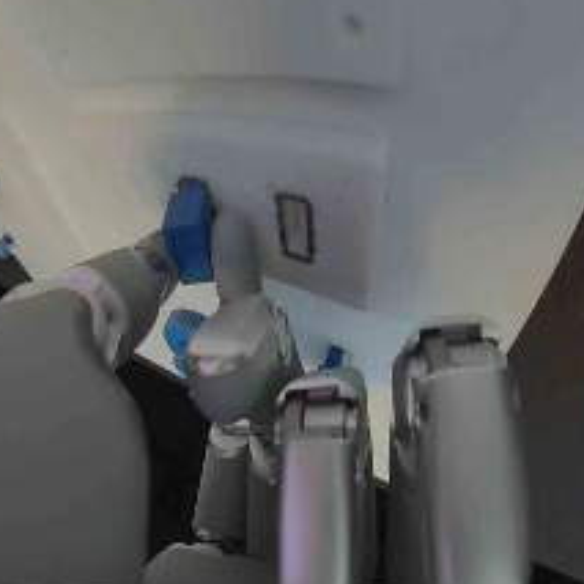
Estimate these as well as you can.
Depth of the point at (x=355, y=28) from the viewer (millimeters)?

The point at (x=355, y=28) sits about 73 millimeters away.

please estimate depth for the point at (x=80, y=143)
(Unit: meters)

Somewhere near 0.134 meters.

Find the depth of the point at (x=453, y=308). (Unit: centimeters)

The camera is 12.4 centimeters from the point at (x=453, y=308).

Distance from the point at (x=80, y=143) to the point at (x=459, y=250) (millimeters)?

Close to 141 millimeters.

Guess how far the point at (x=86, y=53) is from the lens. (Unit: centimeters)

Approximately 9.9 centimeters.

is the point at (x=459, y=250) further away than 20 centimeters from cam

no

